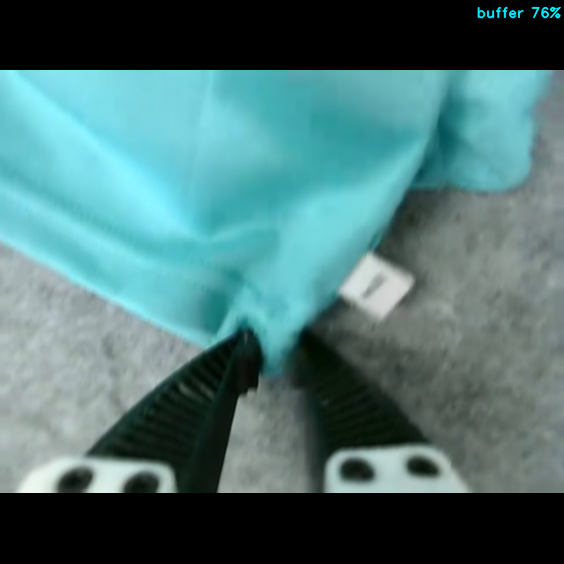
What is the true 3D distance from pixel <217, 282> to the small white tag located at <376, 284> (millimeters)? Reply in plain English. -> The small white tag located at <376, 284> lies at a distance from pixel <217, 282> of about 50 mm.
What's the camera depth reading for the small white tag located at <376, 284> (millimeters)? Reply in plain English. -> The small white tag located at <376, 284> is at a depth of 121 mm.
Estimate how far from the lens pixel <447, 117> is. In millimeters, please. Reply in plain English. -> Seen from the camera, pixel <447, 117> lies at a depth of 113 mm.
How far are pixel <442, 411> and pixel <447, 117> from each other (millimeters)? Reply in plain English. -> Pixel <447, 117> lies at a distance from pixel <442, 411> of about 88 mm.
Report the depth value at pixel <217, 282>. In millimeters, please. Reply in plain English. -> The z-distance from the camera to pixel <217, 282> is 130 mm.
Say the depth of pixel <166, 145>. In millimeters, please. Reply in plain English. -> Seen from the camera, pixel <166, 145> lies at a depth of 122 mm.
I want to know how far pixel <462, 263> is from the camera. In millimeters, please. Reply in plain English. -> The camera is separated from pixel <462, 263> by 124 mm.
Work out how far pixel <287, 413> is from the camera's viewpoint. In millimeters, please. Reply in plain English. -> The camera sees pixel <287, 413> at a depth of 129 mm.
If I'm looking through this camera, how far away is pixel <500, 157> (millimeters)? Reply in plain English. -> Measured from the camera, pixel <500, 157> is 114 mm away.
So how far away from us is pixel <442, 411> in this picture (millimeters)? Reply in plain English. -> As far as I can tell, pixel <442, 411> is 127 mm from the camera.
